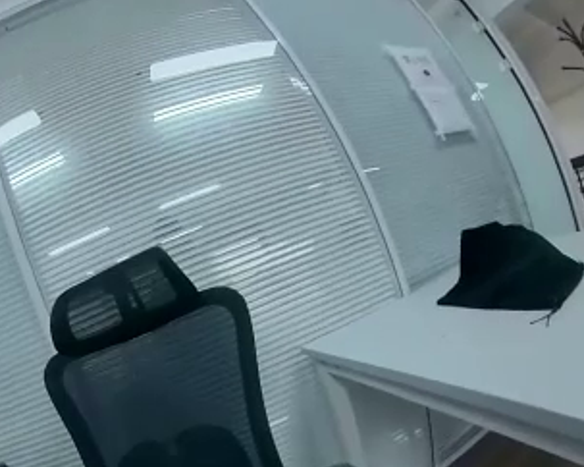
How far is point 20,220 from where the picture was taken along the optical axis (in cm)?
62.6

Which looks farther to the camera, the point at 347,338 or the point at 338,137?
the point at 338,137

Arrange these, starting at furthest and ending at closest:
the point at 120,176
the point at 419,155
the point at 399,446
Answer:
1. the point at 419,155
2. the point at 399,446
3. the point at 120,176

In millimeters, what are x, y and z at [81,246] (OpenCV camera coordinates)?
(-576, 3, 687)

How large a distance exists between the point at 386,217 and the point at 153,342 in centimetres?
89.7

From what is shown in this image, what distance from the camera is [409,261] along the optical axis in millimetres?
1126

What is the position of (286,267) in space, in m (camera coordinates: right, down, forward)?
(-0.016, 0.101, 0.922)

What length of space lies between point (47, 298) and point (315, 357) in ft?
2.634

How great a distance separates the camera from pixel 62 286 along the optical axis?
632 millimetres

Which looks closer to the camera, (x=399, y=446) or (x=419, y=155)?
(x=399, y=446)

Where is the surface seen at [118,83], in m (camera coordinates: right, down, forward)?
(-0.519, -0.543, 0.869)

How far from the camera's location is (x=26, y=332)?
1.793 feet

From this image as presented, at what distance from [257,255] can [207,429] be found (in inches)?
20.46

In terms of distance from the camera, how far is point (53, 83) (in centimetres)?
78.1

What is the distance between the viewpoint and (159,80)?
36.49 inches

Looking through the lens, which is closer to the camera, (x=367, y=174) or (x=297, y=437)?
(x=297, y=437)

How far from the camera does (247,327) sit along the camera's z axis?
24.14 inches

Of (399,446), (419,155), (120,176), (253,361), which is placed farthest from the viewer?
(419,155)

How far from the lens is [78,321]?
51.4cm

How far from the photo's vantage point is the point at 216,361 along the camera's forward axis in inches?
22.85

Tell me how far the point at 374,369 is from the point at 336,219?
0.558m

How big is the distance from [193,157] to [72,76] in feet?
1.752

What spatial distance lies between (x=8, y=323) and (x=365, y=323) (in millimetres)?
1077
